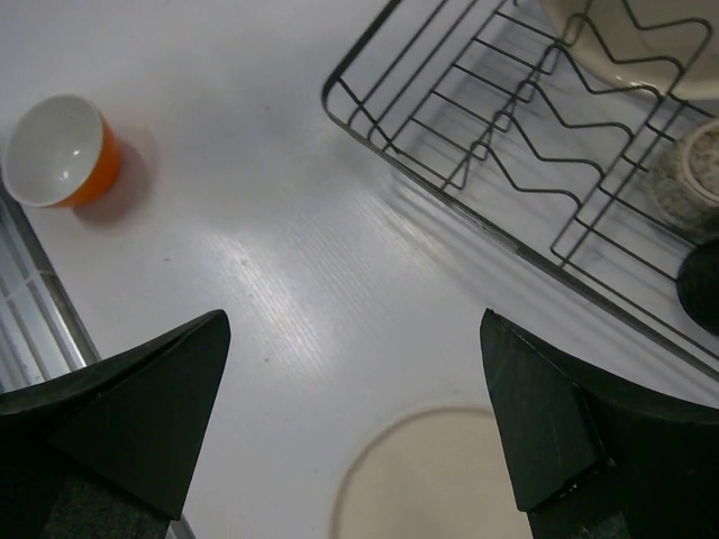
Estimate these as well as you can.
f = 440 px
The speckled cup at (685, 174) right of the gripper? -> yep
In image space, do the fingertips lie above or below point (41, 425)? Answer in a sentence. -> The fingertips appear above point (41, 425) in the picture.
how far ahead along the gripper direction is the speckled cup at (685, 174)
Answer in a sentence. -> The speckled cup at (685, 174) is 14 cm ahead.
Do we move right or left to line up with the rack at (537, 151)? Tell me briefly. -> Confirmed: right.
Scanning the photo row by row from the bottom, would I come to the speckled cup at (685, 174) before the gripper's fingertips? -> Nope.
